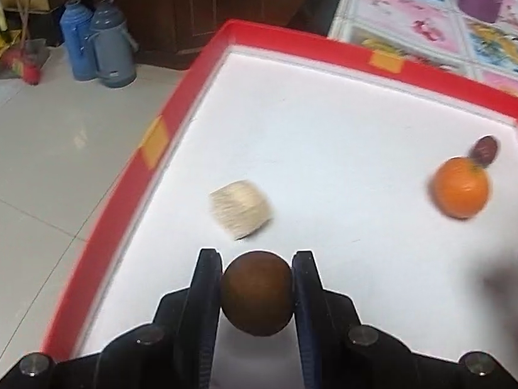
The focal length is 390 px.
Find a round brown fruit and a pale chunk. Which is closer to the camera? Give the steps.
Round brown fruit: pixel (258, 291), depth ≈ 10.5 cm
Pale chunk: pixel (241, 208), depth ≈ 17.4 cm
Depths: 10.5 < 17.4
Answer: round brown fruit
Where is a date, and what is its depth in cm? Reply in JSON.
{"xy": [484, 149], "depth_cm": 23.1}
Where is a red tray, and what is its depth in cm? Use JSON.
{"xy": [134, 163], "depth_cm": 18.2}
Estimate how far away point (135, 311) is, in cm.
15.8
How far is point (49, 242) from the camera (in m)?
1.052
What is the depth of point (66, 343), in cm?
13.1
